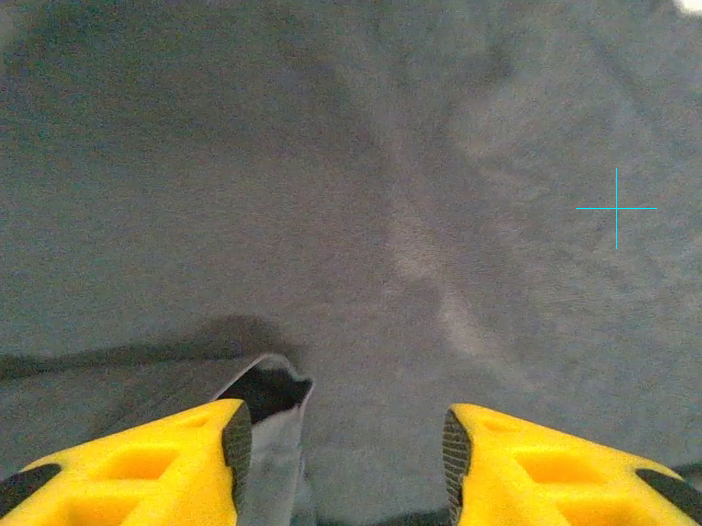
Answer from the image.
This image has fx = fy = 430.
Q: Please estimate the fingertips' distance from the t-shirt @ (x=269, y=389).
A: My estimate: 8.9 cm.
